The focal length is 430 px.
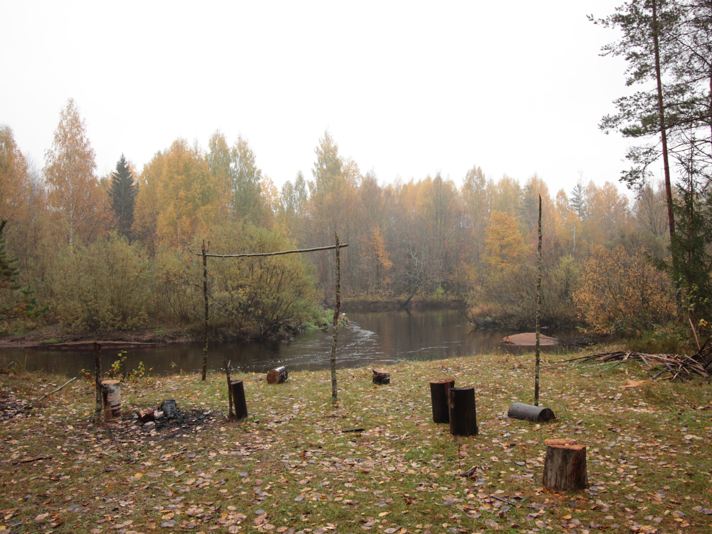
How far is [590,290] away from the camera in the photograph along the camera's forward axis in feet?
61.7

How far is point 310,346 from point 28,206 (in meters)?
24.3

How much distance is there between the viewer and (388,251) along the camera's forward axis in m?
48.0

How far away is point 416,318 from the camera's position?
35.8 metres

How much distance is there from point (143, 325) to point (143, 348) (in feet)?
11.0

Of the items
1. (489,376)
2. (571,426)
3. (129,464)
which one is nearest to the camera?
(129,464)

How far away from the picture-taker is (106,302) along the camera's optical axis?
2408cm

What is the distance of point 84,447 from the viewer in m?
6.26

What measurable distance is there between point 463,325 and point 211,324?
17066 mm

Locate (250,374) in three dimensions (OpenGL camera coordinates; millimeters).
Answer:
(-3166, -3219, -12973)

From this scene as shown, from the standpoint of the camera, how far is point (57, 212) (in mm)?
29513

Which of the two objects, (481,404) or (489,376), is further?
(489,376)

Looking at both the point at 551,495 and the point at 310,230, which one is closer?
the point at 551,495

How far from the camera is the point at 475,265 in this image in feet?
165

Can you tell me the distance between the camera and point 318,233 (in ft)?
150

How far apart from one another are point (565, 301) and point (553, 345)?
6.63m

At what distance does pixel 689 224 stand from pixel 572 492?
30.2 feet

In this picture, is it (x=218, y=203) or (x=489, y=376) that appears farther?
(x=218, y=203)

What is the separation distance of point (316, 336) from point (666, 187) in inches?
744

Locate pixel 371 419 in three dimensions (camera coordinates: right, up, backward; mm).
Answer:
(273, -2740, -7723)

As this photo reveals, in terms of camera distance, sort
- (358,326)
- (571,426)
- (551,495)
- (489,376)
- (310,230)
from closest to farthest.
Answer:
(551,495) < (571,426) < (489,376) < (358,326) < (310,230)

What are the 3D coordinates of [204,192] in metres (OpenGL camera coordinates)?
(-12.47, 6.17, -35.64)

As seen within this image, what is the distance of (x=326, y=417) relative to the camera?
312 inches
